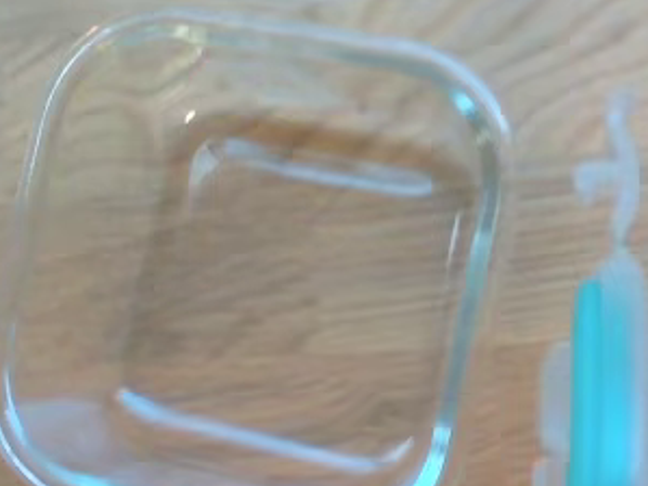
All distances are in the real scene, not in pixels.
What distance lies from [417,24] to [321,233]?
0.066 m

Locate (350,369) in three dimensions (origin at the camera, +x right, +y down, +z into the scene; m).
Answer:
(0.007, 0.036, 0.368)

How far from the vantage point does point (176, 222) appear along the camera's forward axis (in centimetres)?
38.6

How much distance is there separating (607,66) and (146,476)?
0.579 feet

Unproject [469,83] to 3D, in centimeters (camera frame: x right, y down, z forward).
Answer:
(4.1, -4.5, 36.7)

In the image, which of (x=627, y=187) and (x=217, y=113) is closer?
(x=627, y=187)

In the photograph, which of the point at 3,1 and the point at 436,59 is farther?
the point at 3,1

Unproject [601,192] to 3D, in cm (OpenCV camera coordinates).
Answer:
(7.6, -1.4, 35.6)

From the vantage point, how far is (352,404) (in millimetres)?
366

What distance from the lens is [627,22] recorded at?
0.359 metres

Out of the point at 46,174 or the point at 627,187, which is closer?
the point at 627,187

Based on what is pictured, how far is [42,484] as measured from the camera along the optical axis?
1.278 ft

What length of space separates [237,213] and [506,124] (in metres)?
0.082

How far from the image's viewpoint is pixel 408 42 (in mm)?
374

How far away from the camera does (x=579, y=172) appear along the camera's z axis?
35.8 centimetres

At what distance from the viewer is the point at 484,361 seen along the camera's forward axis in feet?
1.179

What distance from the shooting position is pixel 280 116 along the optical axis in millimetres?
381

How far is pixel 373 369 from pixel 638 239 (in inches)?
3.19

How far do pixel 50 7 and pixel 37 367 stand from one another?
112 millimetres

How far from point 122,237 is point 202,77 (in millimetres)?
54

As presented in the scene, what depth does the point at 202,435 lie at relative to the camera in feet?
1.240
